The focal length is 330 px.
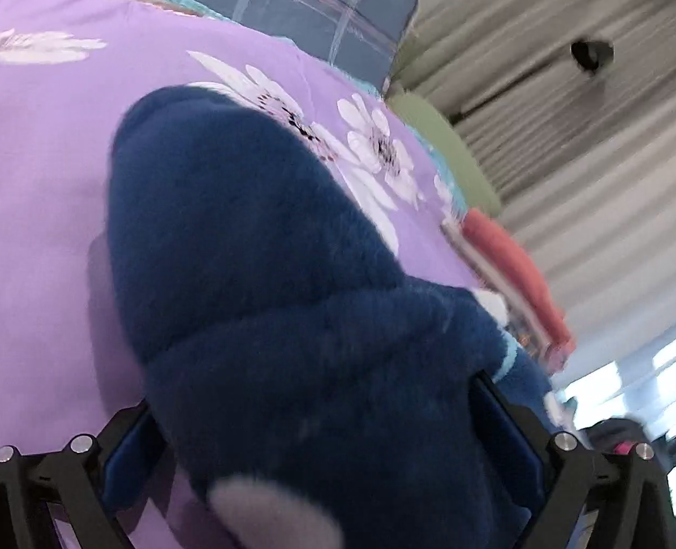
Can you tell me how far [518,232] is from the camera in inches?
39.44

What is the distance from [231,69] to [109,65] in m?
0.14

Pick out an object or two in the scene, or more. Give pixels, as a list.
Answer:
- purple flowered bedspread [7,231]
- navy fleece garment [275,306]
- green pillow [442,145]

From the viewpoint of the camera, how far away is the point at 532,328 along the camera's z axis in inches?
14.37

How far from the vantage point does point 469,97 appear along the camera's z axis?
3.494 ft

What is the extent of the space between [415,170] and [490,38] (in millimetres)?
891

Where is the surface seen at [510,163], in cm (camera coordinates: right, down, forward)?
(59.0, -37.8, 97.3)

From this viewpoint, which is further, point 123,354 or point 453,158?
point 453,158

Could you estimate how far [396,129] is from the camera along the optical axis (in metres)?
0.65

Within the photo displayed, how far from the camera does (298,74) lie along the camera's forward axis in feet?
1.32

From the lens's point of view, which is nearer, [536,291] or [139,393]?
[139,393]

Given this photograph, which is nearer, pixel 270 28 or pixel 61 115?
pixel 61 115

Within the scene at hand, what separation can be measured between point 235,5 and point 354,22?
0.39 m

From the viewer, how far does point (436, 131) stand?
3.148 ft

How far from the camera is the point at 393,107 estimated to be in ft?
3.24

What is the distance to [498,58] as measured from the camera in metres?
0.96

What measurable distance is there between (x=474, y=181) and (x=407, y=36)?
68.4 cm

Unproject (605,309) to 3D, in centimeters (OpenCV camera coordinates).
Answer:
(87.7, 11.1, 81.0)
